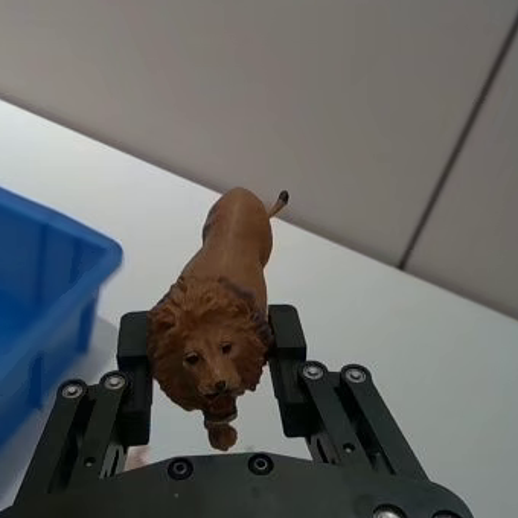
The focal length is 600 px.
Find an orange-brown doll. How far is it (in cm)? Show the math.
Location: (211, 337)
Opposite edges: (153, 309), (267, 322)
Span in pixels = sqrt((267 - 153)**2 + (322 - 309)**2) = 115 px
Real span ~ 3.0 cm
Distance from the camera = focal length * real span / span in pixels = 600 * 3.0 / 115 = 15.7 cm
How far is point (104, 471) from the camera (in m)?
0.12
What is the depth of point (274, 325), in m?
0.16
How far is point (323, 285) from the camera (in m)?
0.48
